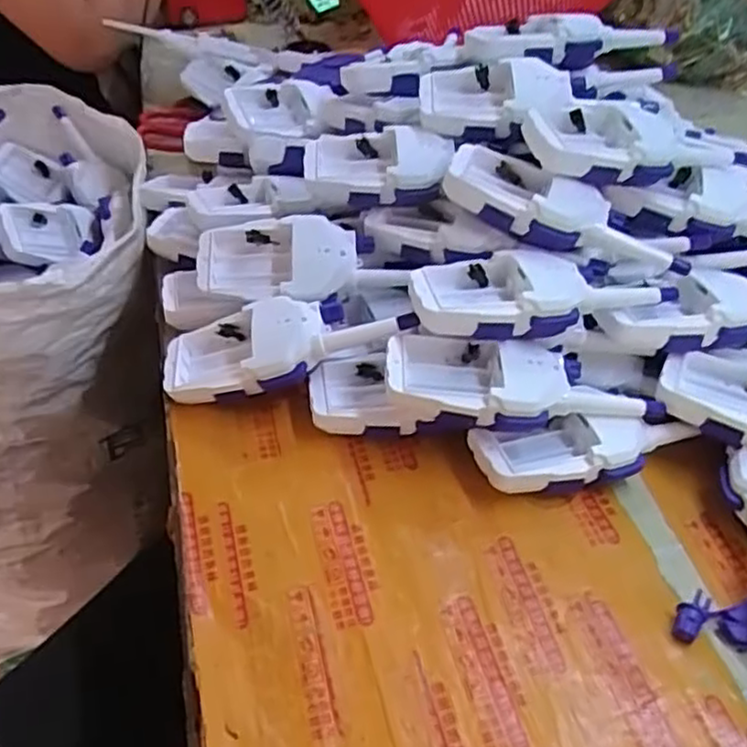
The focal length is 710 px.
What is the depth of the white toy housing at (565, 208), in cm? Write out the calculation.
Opposite edges: (444, 175), (688, 265)
Real size ≈ 17.6 cm
Apparent size = sqrt((688 - 444)^2 + (265 - 175)^2) = 260 px
Depth = focal length * real size / apparent size = 710 * 17.6 / 260 = 48.1 cm
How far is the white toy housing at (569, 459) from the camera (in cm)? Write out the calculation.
Opposite edges: (476, 463), (699, 431)
Real size ≈ 14.0 cm
Apparent size = sqrt((699 - 476)^2 + (463 - 431)^2) = 225 px
Depth = focal length * real size / apparent size = 710 * 14.0 / 225 = 44.2 cm
